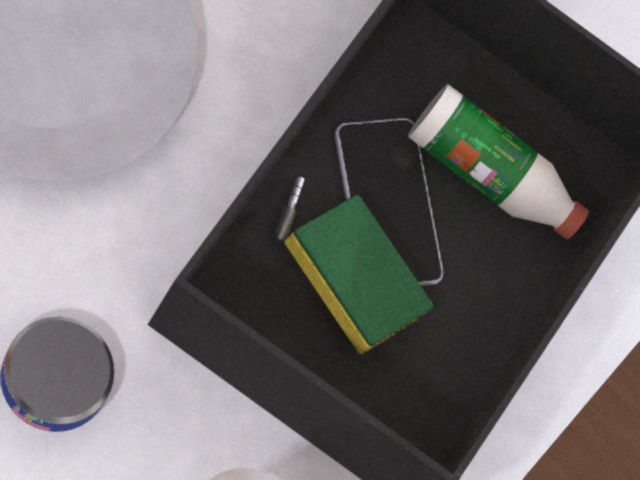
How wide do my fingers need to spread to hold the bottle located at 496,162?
0.05 m

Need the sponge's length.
0.11 m

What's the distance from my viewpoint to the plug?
2.05 m

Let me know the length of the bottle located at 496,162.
0.16 m

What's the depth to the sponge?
2.02 m

